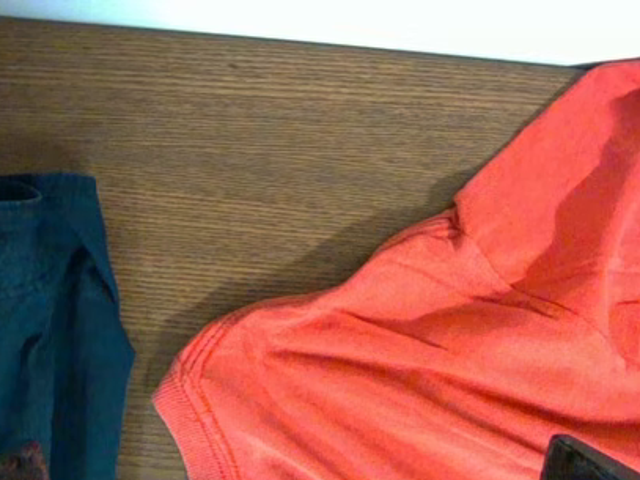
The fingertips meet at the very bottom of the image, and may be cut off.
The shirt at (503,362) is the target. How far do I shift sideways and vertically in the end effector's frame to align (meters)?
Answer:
right: 0.097 / down: 0.066
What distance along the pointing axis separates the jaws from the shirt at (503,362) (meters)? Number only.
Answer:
0.128
